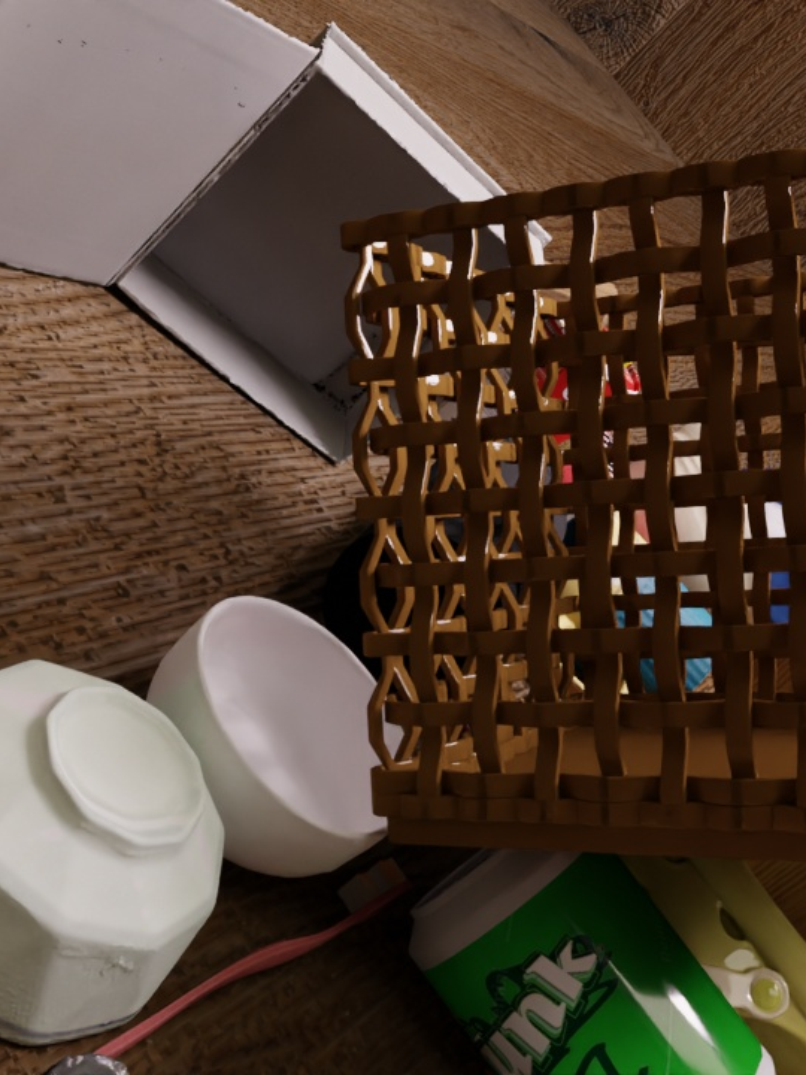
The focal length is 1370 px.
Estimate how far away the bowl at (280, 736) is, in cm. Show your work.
Edges: (269, 598), (269, 876)
Physical span across the line of sight: about 10.3 cm
Span in the image = 876 - 598 = 278 px
Distance from the camera = focal length * physical span / span in the image = 1370 * 10.3 / 278 = 50.8 cm
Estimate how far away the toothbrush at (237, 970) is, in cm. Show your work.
Edges: (116, 1058), (400, 869)
Physical span across the line of sight: about 11.7 cm
Span in the image = sqrt((400 - 116)^2 + (1058 - 869)^2) = 341 px
Distance from the camera = focal length * physical span / span in the image = 1370 * 11.7 / 341 = 47.0 cm
